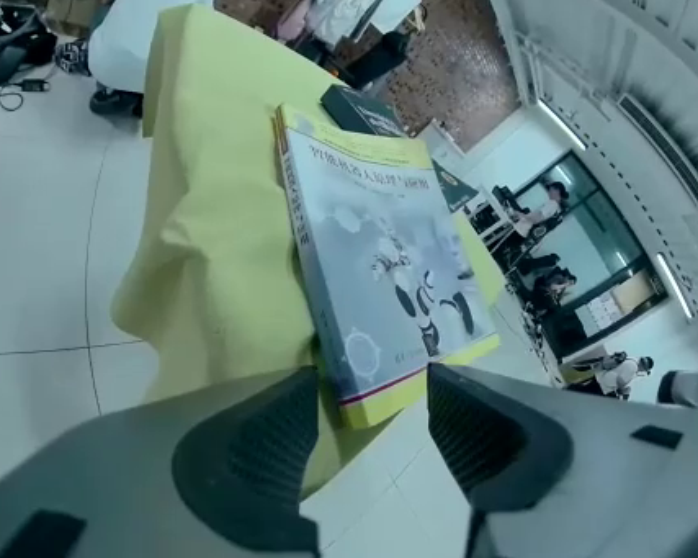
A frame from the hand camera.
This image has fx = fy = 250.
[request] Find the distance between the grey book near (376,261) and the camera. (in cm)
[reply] 17.5 cm.
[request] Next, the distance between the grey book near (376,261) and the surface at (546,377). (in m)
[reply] 4.323 m.
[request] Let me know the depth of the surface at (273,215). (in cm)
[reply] 14.7 cm.
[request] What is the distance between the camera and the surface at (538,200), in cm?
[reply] 396.0 cm.
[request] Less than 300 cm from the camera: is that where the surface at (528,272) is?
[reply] No.
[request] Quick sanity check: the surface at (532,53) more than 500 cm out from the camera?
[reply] No.
